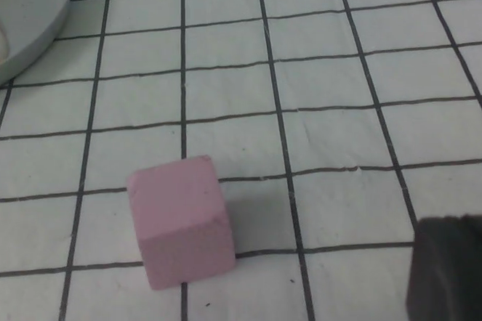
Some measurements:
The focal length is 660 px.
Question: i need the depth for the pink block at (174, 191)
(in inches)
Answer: about 10.0in

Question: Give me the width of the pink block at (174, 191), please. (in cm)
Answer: about 3.4cm

